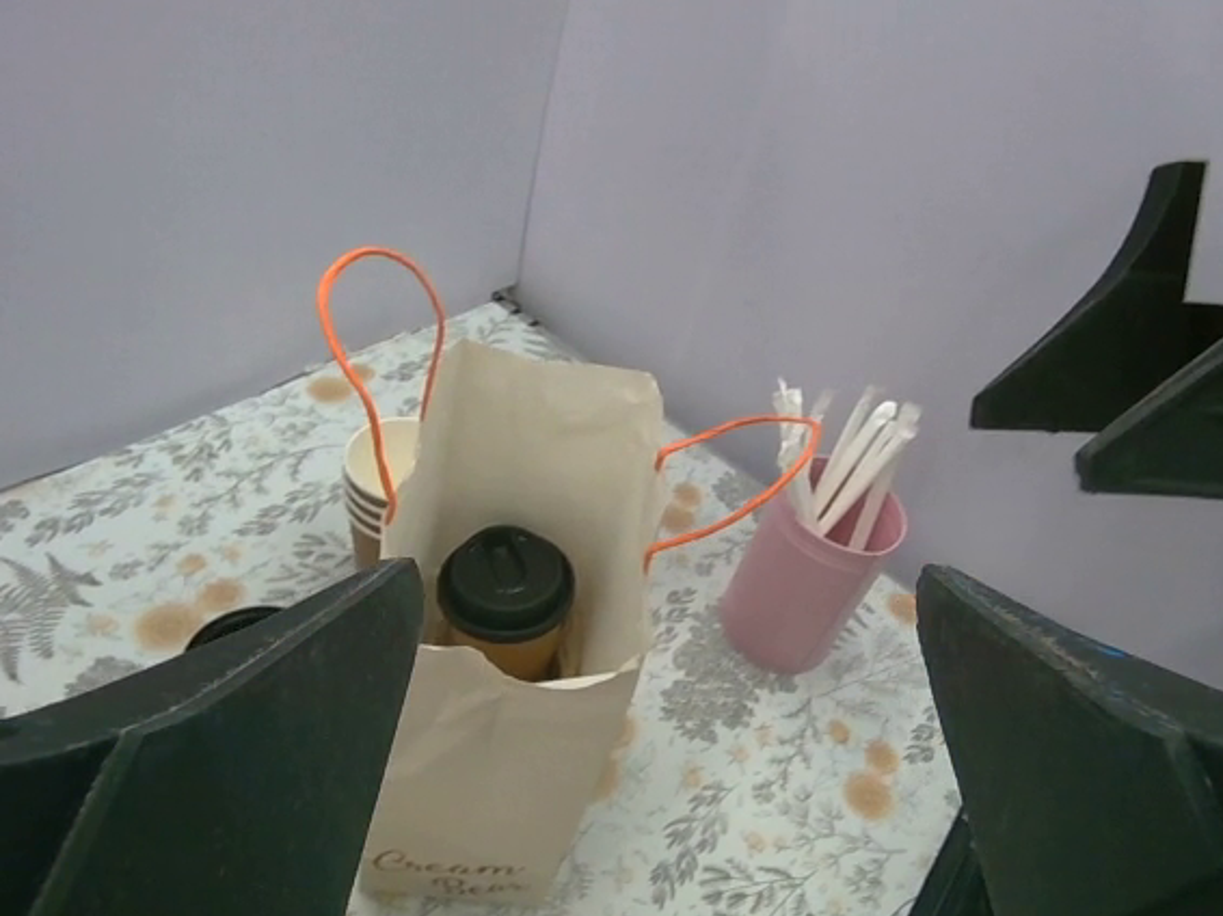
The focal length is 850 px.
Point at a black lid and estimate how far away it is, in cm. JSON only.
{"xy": [506, 586], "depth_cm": 53.5}
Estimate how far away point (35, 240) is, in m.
0.58
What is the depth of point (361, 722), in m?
0.12
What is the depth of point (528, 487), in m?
0.56
